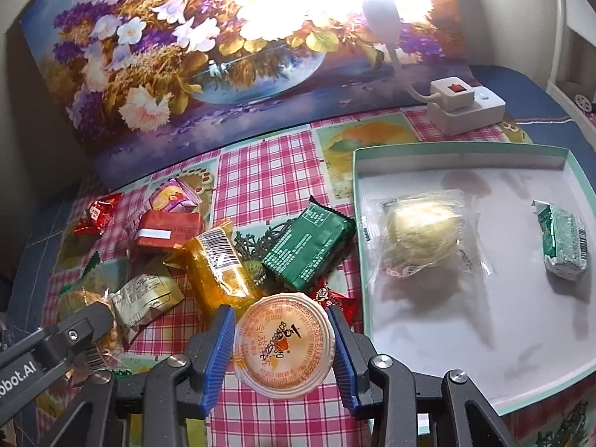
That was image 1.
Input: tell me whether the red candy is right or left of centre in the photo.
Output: left
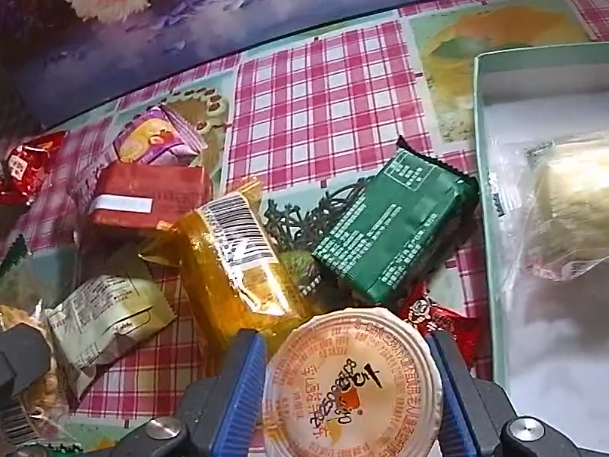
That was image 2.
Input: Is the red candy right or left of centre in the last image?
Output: left
